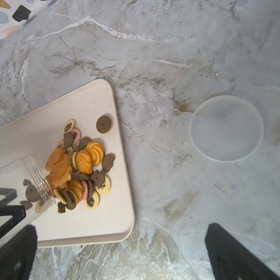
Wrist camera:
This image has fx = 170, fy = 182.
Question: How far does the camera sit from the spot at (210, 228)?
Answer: around 9.8cm

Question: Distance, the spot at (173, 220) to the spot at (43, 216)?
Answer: around 26.1cm

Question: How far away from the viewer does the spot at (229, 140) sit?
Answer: around 25.0cm

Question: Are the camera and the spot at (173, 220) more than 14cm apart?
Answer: yes

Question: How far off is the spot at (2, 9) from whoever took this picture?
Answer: around 44.7cm

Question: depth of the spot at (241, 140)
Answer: around 24.6cm

